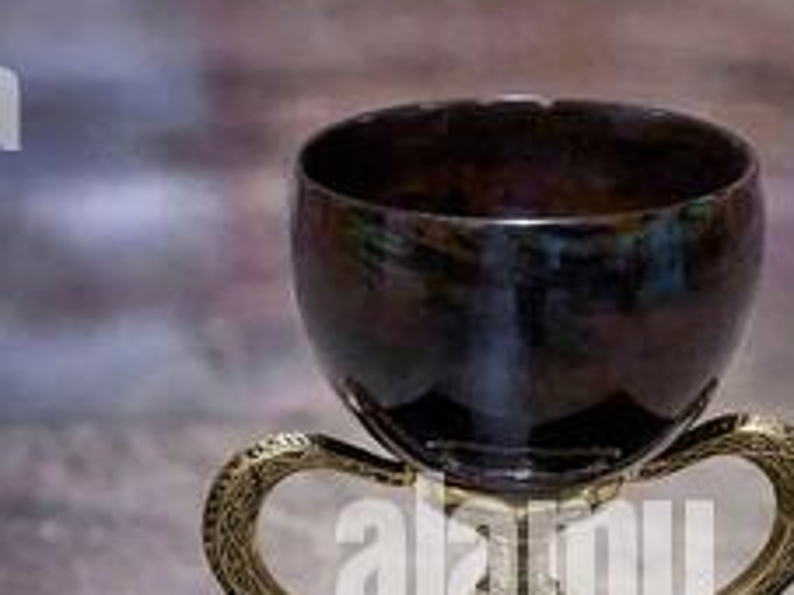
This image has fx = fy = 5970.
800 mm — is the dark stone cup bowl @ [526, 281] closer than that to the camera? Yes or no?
No.

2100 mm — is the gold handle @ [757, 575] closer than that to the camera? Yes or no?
Yes.

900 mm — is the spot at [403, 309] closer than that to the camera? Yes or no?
No.

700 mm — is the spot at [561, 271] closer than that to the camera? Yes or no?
No.

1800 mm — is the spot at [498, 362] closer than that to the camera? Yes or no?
Yes.

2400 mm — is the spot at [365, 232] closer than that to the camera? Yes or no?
Yes.

